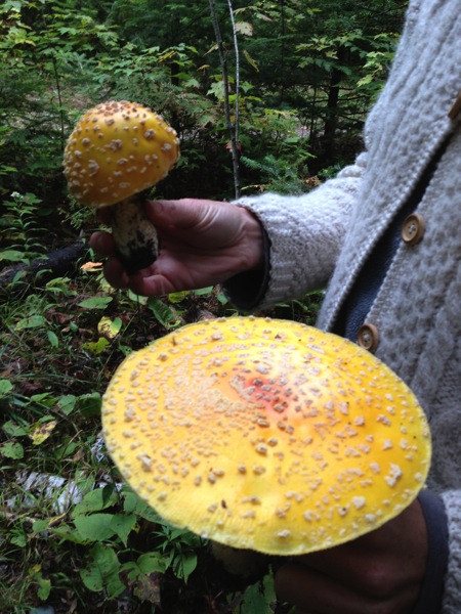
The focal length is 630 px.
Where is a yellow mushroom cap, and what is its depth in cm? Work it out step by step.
Location: (265, 434)
Edges: (102, 406), (428, 462)
Apparent size = √((428 − 102)² + (462 − 406)²) = 331 px
Actual size ≈ 21.9 cm
Depth = focal length × actual size / apparent size = 630 × 21.9 / 331 = 41.7 cm
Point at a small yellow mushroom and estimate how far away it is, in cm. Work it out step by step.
Location: (121, 170)
Edges: (113, 100), (133, 270)
Apparent size = √((133 − 113)² + (270 − 100)²) = 171 px
Actual size ≈ 14.5 cm
Depth = focal length × actual size / apparent size = 630 × 14.5 / 171 = 53.4 cm
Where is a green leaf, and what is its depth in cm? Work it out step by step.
Location: (102, 571)
Edges: (96, 543), (110, 598)
Apparent size = √((110 − 96)² + (598 − 543)²) = 57 px
Actual size ≈ 5.5 cm
Depth = focal length × actual size / apparent size = 630 × 5.5 / 57 = 60.8 cm
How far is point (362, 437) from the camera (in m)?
0.419
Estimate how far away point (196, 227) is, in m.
0.606
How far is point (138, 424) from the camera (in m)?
0.427
